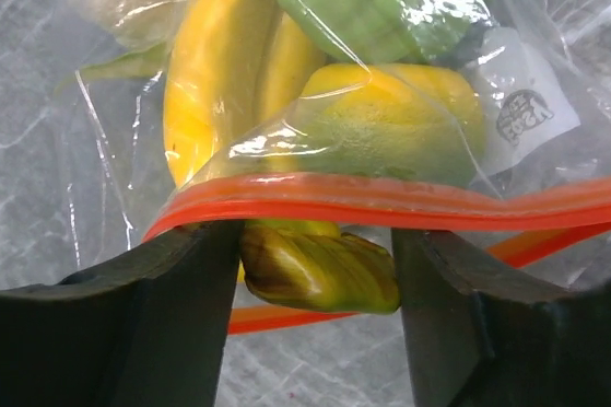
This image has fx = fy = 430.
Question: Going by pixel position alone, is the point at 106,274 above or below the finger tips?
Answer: below

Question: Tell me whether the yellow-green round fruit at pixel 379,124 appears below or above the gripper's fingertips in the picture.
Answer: above

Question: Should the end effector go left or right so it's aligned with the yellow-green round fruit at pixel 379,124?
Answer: right

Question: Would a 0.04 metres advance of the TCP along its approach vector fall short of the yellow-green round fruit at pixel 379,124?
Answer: no

